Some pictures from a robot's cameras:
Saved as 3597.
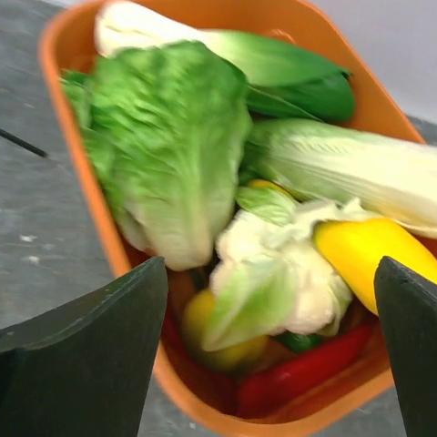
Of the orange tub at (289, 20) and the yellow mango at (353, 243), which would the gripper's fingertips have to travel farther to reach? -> the orange tub
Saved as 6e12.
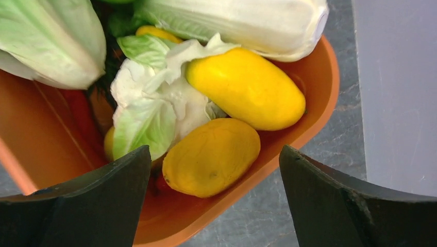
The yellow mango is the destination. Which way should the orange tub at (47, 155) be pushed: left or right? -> right
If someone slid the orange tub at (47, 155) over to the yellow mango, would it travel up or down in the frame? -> up
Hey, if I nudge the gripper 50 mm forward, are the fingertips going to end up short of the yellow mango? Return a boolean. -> true
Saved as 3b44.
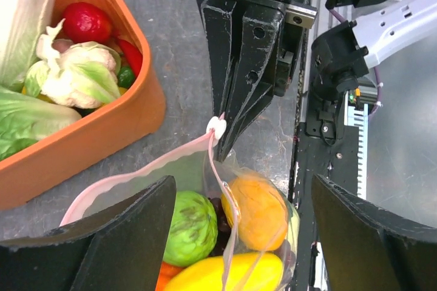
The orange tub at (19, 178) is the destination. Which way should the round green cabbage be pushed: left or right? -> left
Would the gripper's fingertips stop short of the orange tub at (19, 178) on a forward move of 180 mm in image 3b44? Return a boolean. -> false
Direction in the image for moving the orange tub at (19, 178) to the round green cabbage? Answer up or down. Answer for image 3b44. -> down
